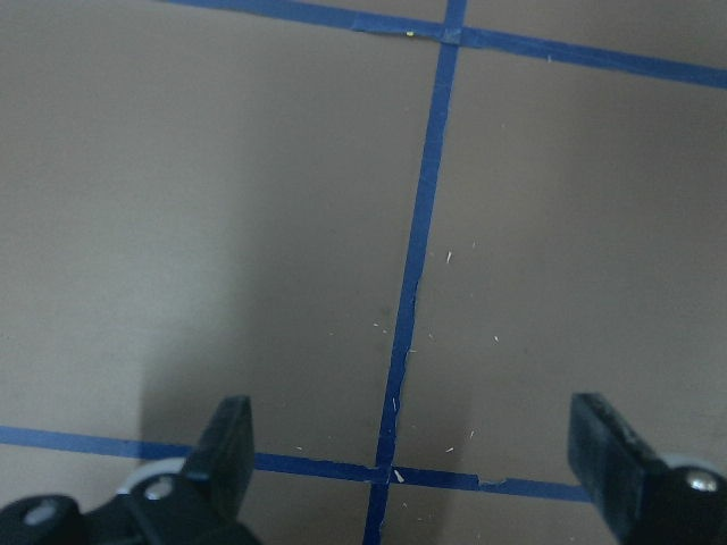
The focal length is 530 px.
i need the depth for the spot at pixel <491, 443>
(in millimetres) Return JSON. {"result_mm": 297}
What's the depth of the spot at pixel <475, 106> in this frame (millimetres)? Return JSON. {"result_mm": 276}
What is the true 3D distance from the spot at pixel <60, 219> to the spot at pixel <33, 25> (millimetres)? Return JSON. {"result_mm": 96}
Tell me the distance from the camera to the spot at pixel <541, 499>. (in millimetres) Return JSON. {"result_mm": 302}
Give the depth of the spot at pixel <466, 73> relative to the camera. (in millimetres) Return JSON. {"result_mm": 274}
